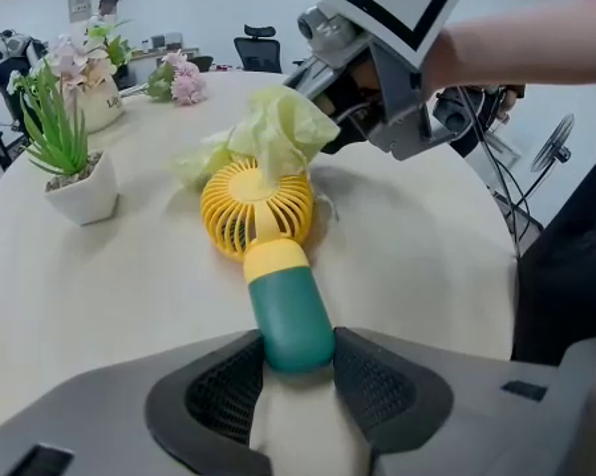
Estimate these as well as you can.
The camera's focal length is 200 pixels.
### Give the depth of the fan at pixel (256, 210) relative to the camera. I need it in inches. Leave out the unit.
4.8

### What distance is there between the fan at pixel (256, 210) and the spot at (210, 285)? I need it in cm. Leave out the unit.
5.9

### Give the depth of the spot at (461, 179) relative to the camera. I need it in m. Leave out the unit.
0.307

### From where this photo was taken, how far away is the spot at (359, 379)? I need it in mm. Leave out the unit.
75

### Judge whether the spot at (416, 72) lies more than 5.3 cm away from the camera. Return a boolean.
True

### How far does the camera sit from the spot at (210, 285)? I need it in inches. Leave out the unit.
5.0

